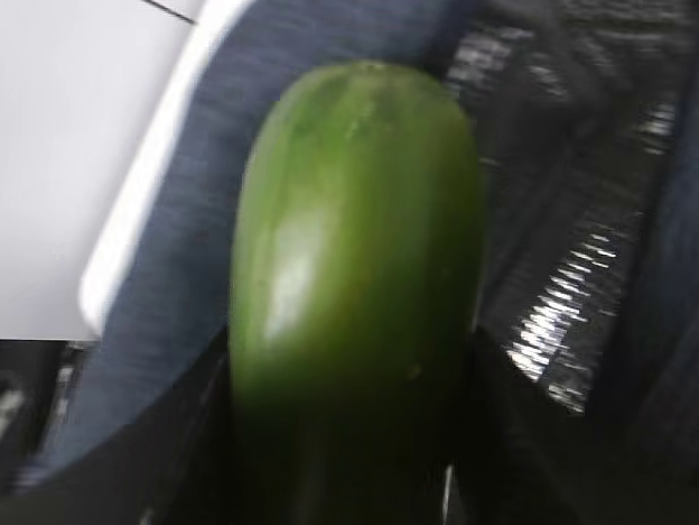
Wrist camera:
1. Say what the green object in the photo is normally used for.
Eating, as food
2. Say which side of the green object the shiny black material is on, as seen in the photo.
To its right
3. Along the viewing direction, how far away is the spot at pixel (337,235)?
7.9 cm
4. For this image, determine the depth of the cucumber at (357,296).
8.1 cm
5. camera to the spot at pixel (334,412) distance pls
8.6 cm
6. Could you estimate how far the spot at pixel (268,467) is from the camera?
9.1 cm
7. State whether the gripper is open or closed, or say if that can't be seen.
No gripper fingers can be clearly made out, so it can't be told whether it is open or closed.
